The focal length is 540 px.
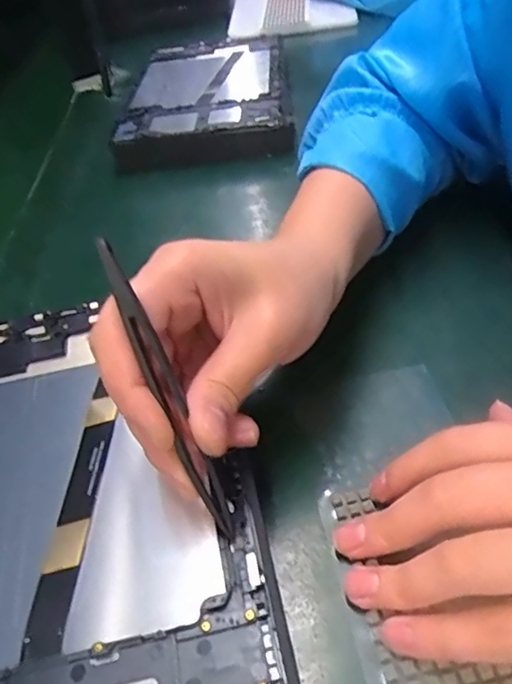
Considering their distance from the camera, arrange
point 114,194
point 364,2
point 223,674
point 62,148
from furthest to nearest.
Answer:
1. point 364,2
2. point 62,148
3. point 114,194
4. point 223,674

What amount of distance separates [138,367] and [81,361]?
0.338 feet

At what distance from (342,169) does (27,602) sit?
0.242m

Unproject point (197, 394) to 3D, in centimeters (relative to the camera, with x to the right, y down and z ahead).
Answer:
(-2.0, 1.8, 18.4)

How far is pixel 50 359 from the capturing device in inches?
10.75

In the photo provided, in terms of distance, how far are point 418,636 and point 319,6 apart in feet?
2.546

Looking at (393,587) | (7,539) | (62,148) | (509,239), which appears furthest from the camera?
(62,148)

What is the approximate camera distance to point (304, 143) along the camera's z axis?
14.06 inches

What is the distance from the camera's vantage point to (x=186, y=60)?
1.943 feet

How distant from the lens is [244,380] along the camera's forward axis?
0.195 m

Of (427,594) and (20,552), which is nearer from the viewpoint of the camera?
(427,594)

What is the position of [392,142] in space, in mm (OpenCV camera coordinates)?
(76, -110, 302)

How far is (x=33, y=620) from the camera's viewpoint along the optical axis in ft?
0.598

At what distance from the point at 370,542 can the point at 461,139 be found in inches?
9.59

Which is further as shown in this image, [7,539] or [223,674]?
[7,539]

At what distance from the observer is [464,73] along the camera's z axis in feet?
0.947

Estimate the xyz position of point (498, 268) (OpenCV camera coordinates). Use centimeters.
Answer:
(13.7, -4.2, 30.8)

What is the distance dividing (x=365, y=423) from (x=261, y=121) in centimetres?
30.1

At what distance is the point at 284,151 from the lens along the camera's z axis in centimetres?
44.8

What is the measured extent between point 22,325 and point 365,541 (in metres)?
0.207

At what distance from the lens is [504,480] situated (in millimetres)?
172

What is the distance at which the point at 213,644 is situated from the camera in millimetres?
169

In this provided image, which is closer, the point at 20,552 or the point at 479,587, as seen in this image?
the point at 479,587
